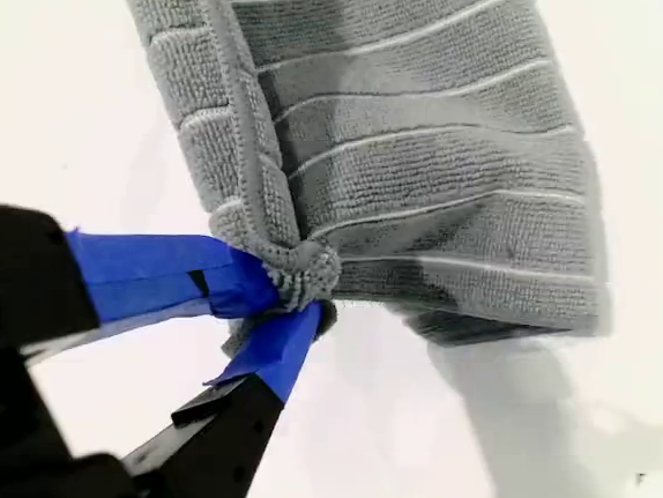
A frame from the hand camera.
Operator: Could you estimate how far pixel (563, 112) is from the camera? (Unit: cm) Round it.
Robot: 17
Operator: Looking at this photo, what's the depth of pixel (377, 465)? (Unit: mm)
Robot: 254
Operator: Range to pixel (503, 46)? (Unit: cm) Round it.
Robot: 18
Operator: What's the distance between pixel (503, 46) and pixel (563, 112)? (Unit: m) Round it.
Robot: 0.03
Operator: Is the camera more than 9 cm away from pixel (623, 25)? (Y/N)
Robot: Y
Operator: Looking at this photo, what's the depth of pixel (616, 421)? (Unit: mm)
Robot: 196
